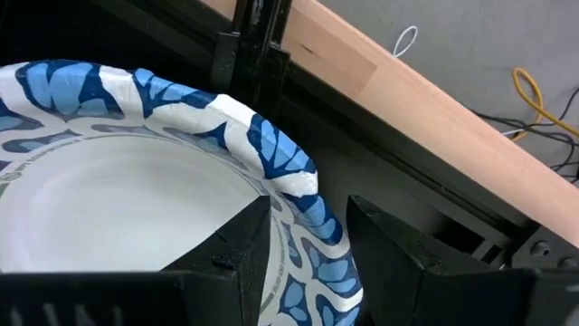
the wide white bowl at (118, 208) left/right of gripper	left
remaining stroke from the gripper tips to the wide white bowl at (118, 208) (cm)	2
